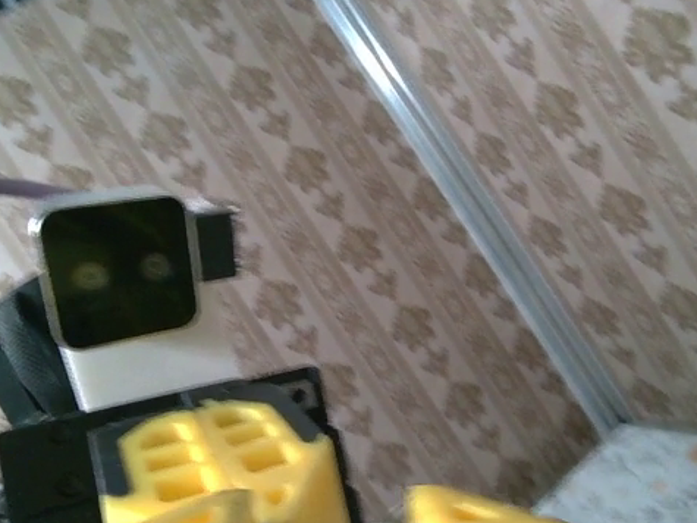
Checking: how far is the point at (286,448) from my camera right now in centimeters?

12.8

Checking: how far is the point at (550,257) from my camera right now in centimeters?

81.5

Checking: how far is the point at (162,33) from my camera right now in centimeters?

78.8

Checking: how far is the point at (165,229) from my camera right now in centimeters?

16.5

